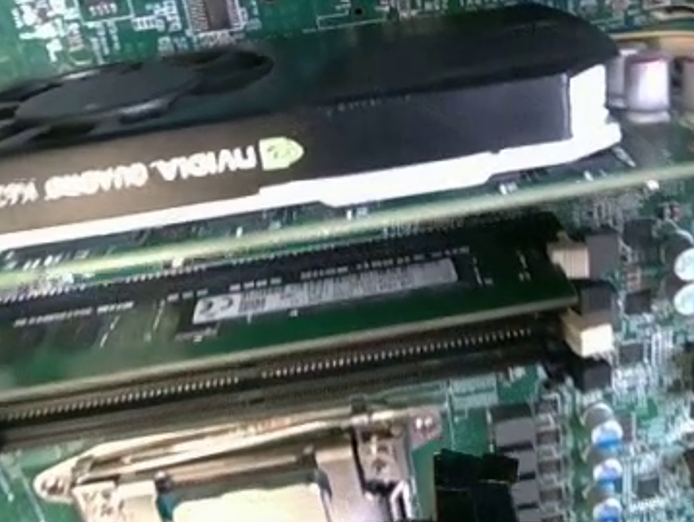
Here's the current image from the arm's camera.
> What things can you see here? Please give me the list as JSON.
["graphics card", "memory module", "memory slots", "metal-framed socket", "capacitors", "green circuit board"]
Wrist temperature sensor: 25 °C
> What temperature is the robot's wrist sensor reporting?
The wrist temperature sensor reads 25 °C.
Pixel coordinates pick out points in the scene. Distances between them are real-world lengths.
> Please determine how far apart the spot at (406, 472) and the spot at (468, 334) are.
4.2 cm
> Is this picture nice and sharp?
No, it's somewhat blurry.
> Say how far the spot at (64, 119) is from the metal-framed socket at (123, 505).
12.6 cm
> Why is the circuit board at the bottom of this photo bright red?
It's green, not red.
